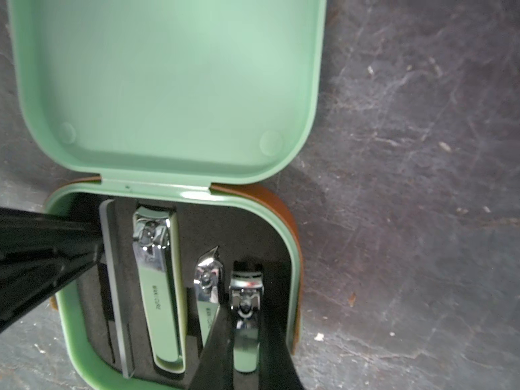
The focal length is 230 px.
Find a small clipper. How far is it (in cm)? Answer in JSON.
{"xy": [246, 286], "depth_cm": 8.7}
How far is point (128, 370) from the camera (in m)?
0.117
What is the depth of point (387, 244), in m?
0.094
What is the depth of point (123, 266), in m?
0.103
